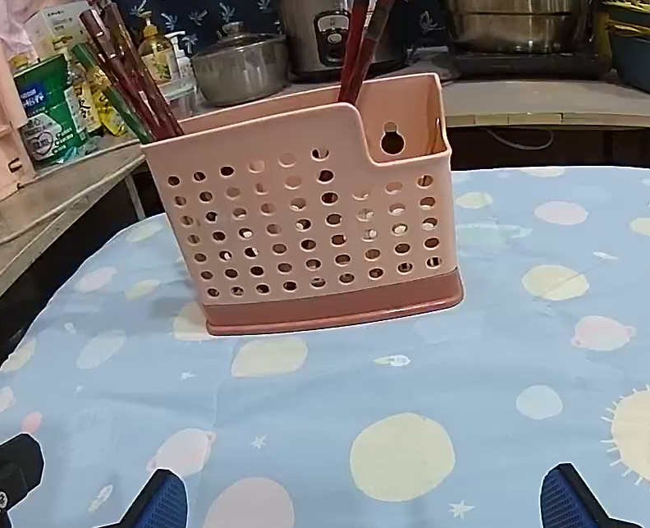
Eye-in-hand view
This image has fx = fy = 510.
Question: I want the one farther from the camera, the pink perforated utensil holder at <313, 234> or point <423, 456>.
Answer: The pink perforated utensil holder at <313, 234> lies farther out.

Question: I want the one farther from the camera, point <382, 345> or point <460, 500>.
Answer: Point <382, 345> lies farther out.

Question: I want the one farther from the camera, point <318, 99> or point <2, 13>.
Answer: Point <2, 13> lies farther out.

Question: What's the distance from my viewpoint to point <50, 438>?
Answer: About 299 millimeters from the camera.

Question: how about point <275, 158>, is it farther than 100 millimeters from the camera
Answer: Yes

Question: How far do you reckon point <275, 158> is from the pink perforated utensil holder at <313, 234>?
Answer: 53 millimeters or so.

